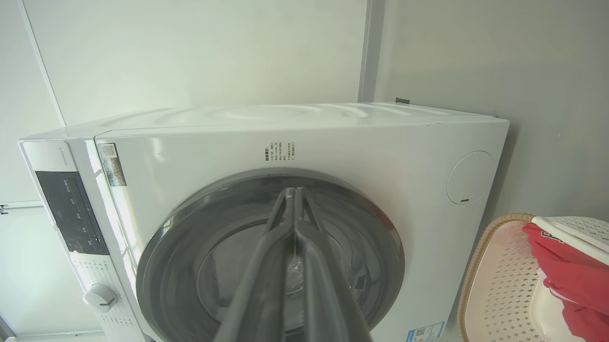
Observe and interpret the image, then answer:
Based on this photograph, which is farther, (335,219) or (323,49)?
(323,49)

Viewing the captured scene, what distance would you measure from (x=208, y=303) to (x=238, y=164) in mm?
307

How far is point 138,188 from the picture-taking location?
0.372 meters

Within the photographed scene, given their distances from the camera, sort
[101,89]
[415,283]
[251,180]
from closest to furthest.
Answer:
[251,180]
[415,283]
[101,89]

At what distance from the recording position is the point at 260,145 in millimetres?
380

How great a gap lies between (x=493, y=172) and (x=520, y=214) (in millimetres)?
196

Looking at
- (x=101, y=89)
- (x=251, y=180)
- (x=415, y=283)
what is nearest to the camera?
(x=251, y=180)

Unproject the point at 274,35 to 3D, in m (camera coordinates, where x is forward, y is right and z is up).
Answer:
(0.846, -0.109, 0.560)

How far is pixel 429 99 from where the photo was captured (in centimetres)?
71.3

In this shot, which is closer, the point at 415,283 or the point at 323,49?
the point at 415,283

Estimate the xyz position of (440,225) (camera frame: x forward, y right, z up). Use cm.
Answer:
(49.8, 29.2, -7.9)

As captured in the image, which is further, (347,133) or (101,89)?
(101,89)

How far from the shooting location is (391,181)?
0.439 m

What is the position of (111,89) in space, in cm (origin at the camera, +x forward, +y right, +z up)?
(81.4, -69.1, 35.5)

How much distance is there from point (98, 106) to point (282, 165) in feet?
2.870

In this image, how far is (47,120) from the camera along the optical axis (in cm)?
79.9

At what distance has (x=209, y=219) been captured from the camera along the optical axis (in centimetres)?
39.3

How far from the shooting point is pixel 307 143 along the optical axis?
390 millimetres

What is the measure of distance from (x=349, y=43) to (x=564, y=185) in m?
0.815

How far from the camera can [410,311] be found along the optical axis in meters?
0.588

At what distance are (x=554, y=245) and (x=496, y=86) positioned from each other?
37.6 cm

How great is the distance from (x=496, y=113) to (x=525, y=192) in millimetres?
179

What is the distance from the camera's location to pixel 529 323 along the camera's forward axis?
38.1 centimetres
